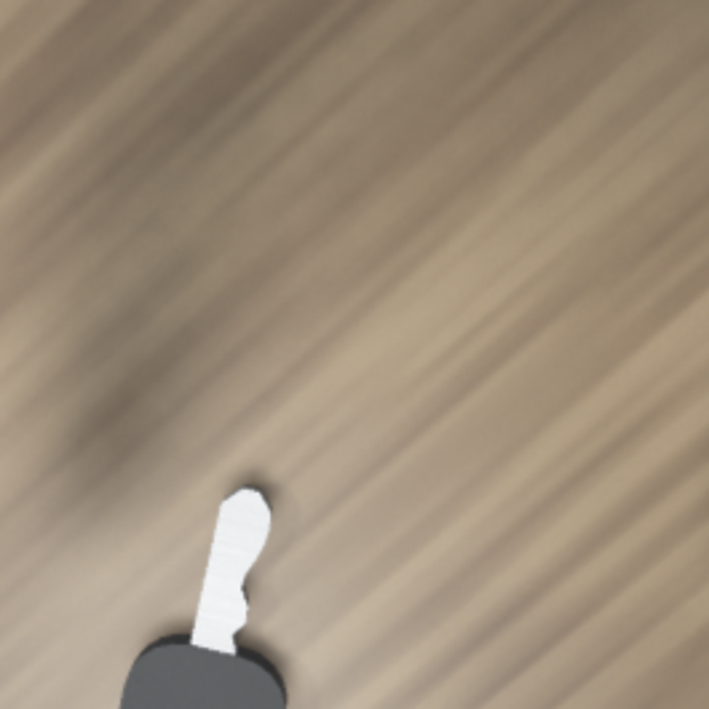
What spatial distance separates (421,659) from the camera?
17.9 cm

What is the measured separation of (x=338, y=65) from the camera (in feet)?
0.521

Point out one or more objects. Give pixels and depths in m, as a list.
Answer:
- key (207, 686): 0.177 m

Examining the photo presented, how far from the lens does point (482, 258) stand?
16.4 cm

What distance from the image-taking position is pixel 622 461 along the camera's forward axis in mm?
170

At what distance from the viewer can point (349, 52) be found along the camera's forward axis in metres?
0.158

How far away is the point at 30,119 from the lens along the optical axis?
0.163 m
